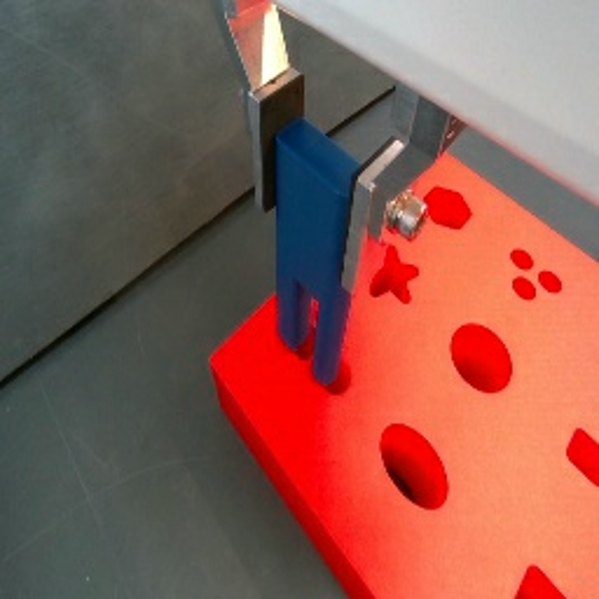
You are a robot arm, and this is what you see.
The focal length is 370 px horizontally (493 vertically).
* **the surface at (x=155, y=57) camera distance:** 285 millimeters
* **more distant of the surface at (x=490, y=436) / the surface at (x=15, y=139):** The surface at (x=15, y=139)
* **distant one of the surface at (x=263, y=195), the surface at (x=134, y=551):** The surface at (x=134, y=551)
